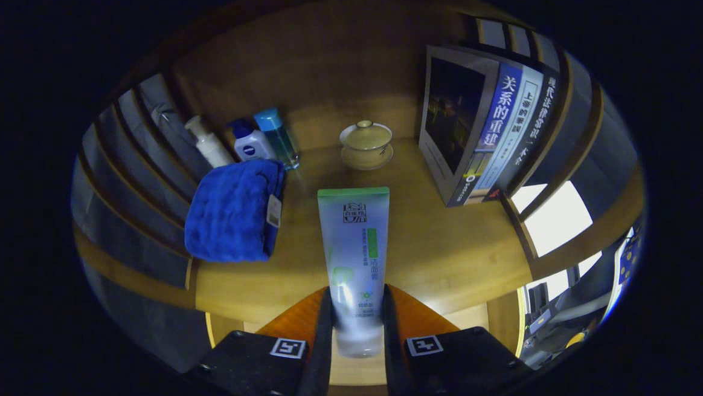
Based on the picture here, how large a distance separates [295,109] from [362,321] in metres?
0.34

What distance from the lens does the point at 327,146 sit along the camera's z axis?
0.39 m

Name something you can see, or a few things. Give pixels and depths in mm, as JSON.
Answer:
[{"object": "small white-and-blue bottle", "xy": [251, 142], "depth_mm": 296}, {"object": "folded blue towel", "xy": [235, 211], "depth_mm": 246}, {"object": "pump bottle", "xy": [206, 142], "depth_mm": 275}, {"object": "saucer", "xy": [366, 164], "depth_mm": 330}, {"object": "wooden countertop", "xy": [449, 253], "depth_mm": 228}, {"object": "blue-capped bottle", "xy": [278, 136], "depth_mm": 299}]

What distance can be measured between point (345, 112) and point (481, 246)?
326 millimetres

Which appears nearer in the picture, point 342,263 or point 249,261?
point 342,263

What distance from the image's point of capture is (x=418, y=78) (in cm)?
25.5

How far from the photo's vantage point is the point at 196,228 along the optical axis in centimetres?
23.3

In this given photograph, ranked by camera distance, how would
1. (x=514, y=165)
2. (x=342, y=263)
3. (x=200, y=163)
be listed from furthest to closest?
(x=200, y=163) → (x=514, y=165) → (x=342, y=263)

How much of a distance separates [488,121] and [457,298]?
22.8 cm

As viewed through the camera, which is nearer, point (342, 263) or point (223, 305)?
point (342, 263)

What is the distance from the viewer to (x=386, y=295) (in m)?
0.12

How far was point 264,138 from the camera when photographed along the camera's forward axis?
0.30 metres

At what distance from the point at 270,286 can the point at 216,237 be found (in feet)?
0.36

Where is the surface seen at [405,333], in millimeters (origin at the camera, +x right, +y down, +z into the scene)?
(25, 71, 68)

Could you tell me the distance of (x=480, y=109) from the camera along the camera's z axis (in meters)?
0.14

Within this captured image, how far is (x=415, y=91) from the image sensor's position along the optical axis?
0.920 feet

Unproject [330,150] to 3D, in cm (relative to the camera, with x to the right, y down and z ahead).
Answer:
(-4.2, -10.9, 38.7)

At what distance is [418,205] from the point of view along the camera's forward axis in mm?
283
